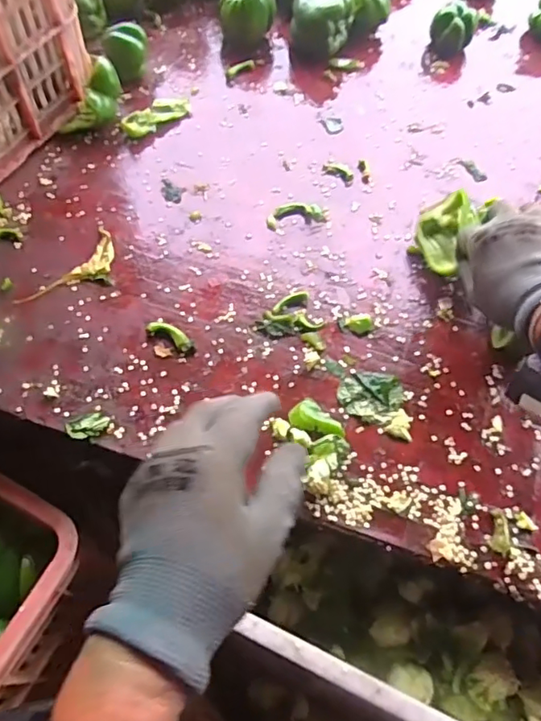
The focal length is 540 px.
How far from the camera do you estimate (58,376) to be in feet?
1.611

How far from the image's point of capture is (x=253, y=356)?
503 mm

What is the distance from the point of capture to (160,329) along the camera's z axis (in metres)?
0.511

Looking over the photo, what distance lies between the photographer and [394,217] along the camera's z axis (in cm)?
59.2

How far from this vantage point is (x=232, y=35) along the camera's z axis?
2.356 feet

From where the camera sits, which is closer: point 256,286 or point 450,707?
point 450,707

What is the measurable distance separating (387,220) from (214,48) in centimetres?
37.6

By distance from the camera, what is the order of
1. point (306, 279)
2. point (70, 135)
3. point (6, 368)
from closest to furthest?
point (6, 368) → point (306, 279) → point (70, 135)

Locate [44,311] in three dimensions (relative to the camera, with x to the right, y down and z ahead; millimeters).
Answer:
(-217, -47, 523)

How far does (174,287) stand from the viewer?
540 millimetres

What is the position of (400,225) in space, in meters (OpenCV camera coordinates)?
(0.140, -0.145, 0.586)

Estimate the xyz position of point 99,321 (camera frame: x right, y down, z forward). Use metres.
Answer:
(-0.163, -0.037, 0.518)

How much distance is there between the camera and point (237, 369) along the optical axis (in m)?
0.496

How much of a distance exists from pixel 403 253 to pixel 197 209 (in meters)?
0.226

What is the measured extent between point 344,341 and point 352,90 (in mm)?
383

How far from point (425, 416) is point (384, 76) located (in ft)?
1.609

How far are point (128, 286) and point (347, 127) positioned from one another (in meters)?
0.340

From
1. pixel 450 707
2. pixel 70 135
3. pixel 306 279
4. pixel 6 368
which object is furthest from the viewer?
pixel 70 135

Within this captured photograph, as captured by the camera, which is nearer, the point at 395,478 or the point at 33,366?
the point at 395,478

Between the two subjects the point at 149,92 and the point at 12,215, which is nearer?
the point at 12,215

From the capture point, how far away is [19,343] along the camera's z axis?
1.656ft

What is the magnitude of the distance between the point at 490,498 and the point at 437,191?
1.129 feet

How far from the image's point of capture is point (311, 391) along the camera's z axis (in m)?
0.486
